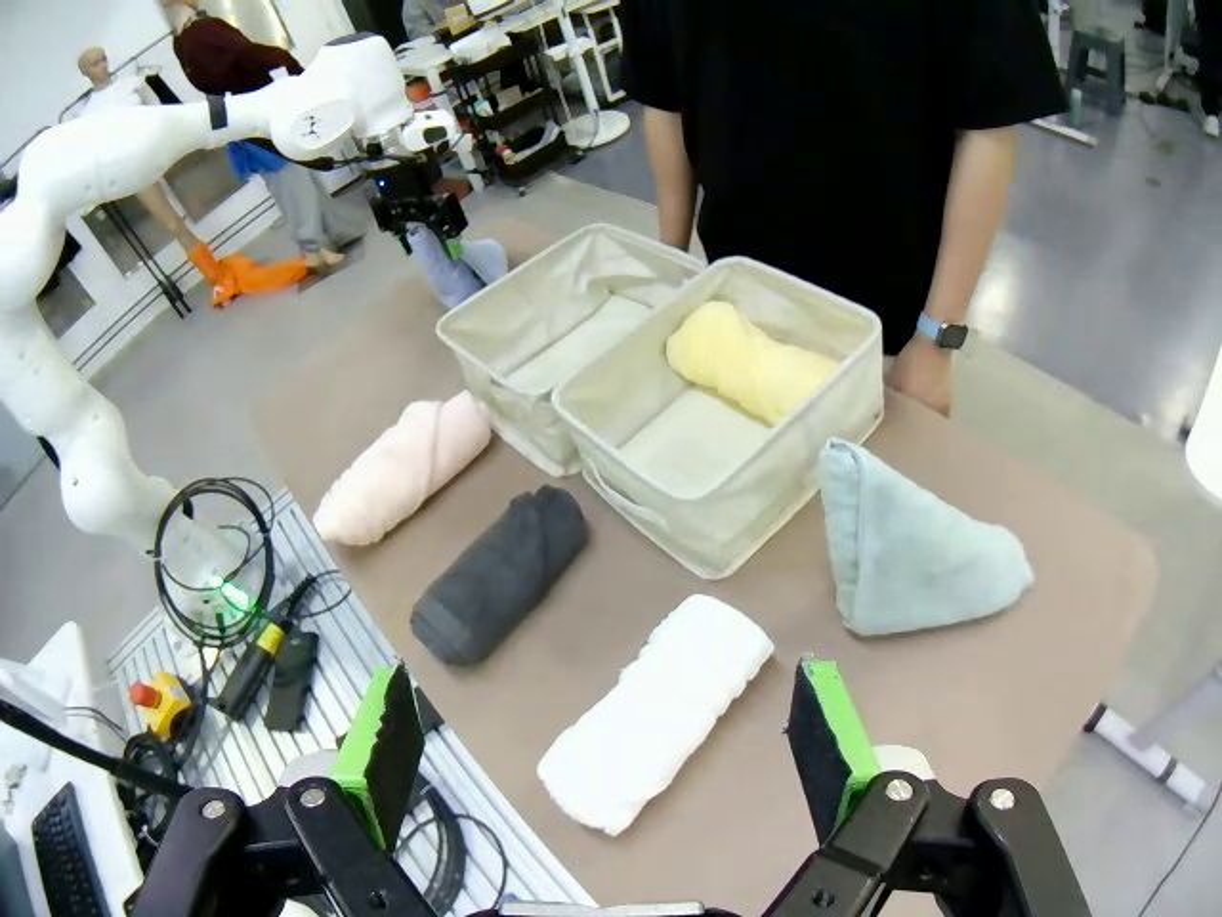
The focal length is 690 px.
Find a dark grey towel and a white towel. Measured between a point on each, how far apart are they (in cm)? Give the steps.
Dark grey towel: pixel (510, 564), depth ≈ 65.9 cm
White towel: pixel (625, 749), depth ≈ 51.5 cm
Offset in the image plane ≈ 16.8 cm
Depth offset = 65.9 - 51.5 = 14.4 cm
Total distance = sqrt(offset in the image plane^2 + depth offset^2) = sqrt(16.8^2 + 14.4^2) = 22.1 cm
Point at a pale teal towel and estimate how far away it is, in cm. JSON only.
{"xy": [919, 564], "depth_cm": 51.4}
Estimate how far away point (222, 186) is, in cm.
357.5
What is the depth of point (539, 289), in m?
0.886
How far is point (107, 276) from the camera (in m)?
3.336
